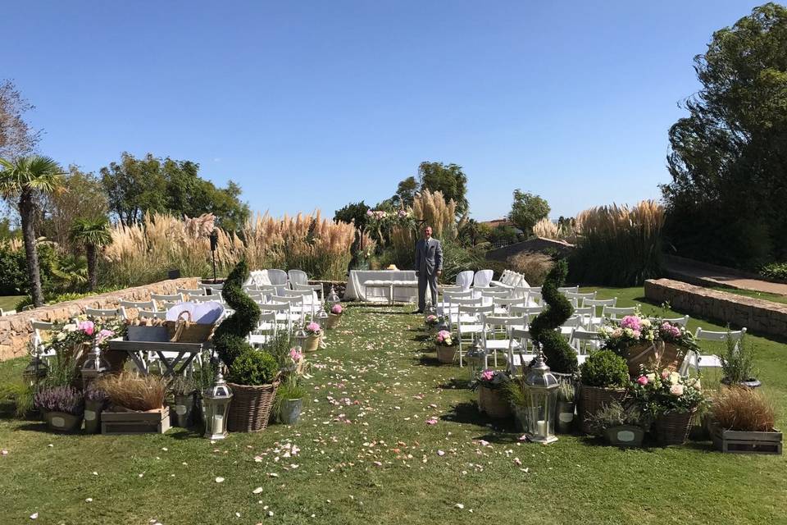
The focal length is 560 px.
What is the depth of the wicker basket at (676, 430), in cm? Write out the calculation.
Opposite edges: (651, 427), (691, 427)
Real span ≈ 27.8 cm
Apparent span = 691 - 651 = 40 px
Depth = focal length * real span / apparent span = 560 * 27.8 / 40 = 389.2 cm
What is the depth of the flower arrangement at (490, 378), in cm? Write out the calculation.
Opposite edges: (471, 380), (511, 379)
Real span ≈ 32.1 cm
Apparent span = sqrt((511 - 471)^2 + (380 - 379)^2) = 40 px
Depth = focal length * real span / apparent span = 560 * 32.1 / 40 = 449.4 cm
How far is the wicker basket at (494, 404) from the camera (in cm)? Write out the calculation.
Opposite edges: (478, 403), (509, 403)
Real span ≈ 25.7 cm
Apparent span = 509 - 478 = 31 px
Depth = focal length * real span / apparent span = 560 * 25.7 / 31 = 464.3 cm
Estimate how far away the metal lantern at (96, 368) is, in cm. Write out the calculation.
Opposite edges: (93, 345), (93, 384)
Real span ≈ 29.3 cm
Apparent span = 384 - 345 = 39 px
Depth = focal length * real span / apparent span = 560 * 29.3 / 39 = 420.7 cm
